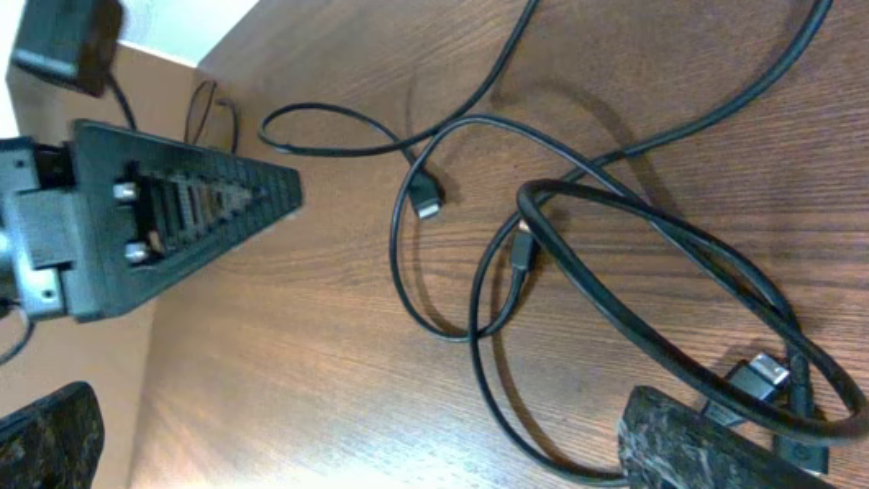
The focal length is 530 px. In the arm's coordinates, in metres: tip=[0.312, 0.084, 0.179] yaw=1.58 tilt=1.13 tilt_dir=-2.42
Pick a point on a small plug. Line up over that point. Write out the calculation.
Small plug: at (427, 196)
Where the gripper would land: (772, 416)
Offset right in the picture: about -0.173 m
Offset up in the picture: about 0.144 m
Picture right, in the arm's axes = (cos(yaw), sin(yaw)) = (cos(1.58), sin(1.58)) = (-0.009, 1.000)
Picture up, in the arm's axes = (-sin(yaw), cos(yaw)) = (-1.000, -0.009)
Move = offset right * picture right + offset up * picture up = -0.173 * (-0.009, 1.000) + 0.144 * (-1.000, -0.009) = (-0.142, -0.174) m
Target = tip + move = (0.312, 0.084) + (-0.142, -0.174) = (0.170, -0.090) m
Length of the move = sqrt((-0.142)^2 + (-0.174)^2) = 0.225 m
Lined up to begin with (within 0.02 m)? 0.225 >= 0.02, so no
